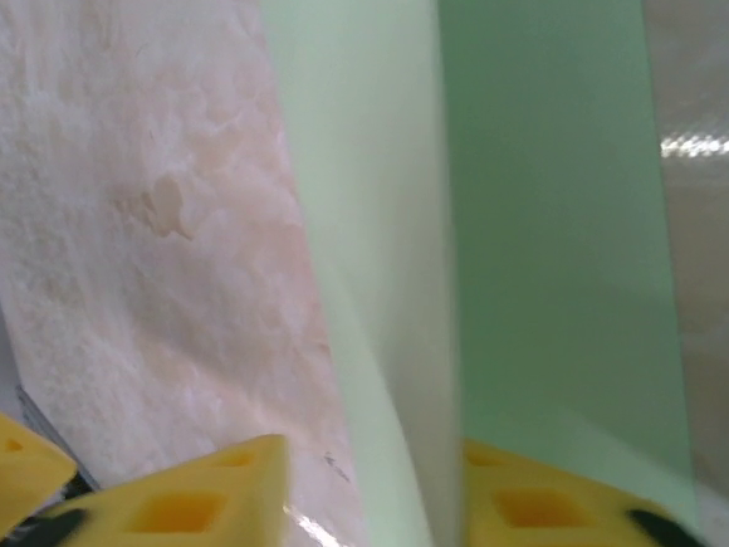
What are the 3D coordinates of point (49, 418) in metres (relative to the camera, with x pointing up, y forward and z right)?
(-0.160, 0.537, -0.349)

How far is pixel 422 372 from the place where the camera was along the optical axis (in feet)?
0.433

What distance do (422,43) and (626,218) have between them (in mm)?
56

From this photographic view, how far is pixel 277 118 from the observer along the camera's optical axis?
5.82 inches

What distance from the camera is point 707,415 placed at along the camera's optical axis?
8.7cm

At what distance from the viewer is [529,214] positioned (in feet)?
0.331

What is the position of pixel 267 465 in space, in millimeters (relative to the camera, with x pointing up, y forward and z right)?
(-30, 76, -15)

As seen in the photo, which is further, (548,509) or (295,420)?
(295,420)

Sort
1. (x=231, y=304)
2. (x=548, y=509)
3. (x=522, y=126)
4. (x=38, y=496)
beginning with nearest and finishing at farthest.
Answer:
(x=548, y=509) → (x=522, y=126) → (x=38, y=496) → (x=231, y=304)

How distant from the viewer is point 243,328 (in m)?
0.191

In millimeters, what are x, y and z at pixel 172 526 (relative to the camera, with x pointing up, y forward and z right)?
(-37, 71, -28)

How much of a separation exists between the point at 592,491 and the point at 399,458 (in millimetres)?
86

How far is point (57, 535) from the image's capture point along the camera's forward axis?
0.058m

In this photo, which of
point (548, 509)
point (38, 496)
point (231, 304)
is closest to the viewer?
point (548, 509)

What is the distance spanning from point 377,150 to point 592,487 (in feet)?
0.286

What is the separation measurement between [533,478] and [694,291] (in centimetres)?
4.3

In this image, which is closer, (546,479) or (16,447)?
(546,479)

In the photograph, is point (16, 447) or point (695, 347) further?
point (16, 447)

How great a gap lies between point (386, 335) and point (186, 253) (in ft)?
0.360

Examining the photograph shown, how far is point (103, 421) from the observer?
0.375 metres

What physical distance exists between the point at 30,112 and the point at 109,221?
122mm

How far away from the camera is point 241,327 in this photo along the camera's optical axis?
0.192 m

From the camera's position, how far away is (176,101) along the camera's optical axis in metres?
0.183
